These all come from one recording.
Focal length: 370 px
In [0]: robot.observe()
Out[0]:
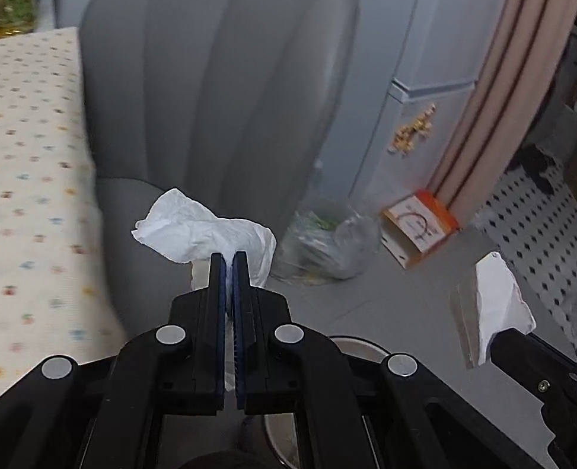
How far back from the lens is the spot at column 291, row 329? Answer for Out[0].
87 millimeters.
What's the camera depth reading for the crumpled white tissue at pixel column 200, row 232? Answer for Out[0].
137 millimeters.
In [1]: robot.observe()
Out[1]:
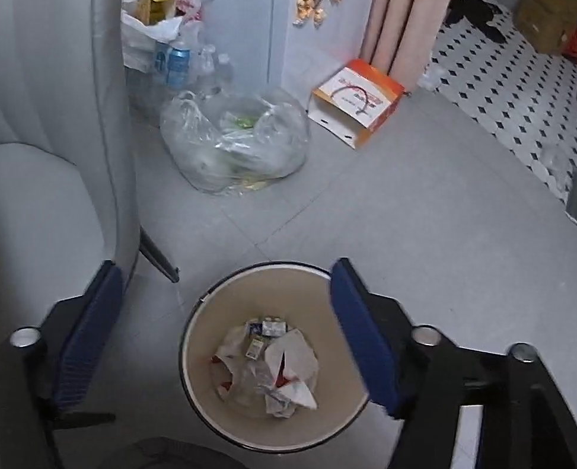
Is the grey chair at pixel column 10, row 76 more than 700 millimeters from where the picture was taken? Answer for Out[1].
No.
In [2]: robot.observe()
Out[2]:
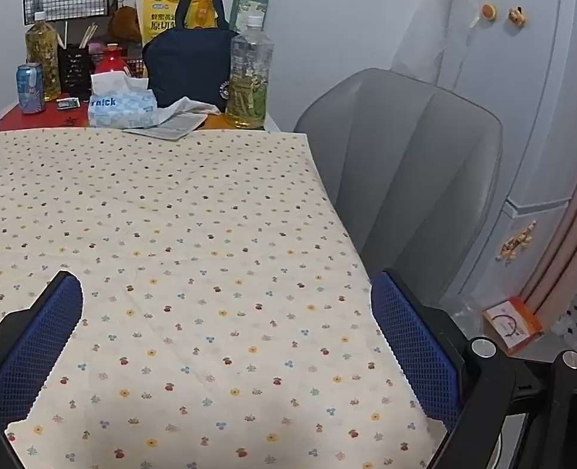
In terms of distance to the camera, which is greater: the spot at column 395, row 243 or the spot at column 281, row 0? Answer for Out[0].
The spot at column 395, row 243.
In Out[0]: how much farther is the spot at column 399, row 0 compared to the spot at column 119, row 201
110 millimeters.
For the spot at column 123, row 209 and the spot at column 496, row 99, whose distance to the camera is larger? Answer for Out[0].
The spot at column 496, row 99.
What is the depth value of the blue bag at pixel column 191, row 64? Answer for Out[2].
700 millimeters.
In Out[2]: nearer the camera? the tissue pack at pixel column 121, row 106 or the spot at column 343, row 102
The tissue pack at pixel column 121, row 106.
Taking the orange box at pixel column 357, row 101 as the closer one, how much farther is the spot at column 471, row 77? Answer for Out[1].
332 millimeters.
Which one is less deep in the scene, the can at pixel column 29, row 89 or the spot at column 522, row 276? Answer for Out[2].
The can at pixel column 29, row 89.
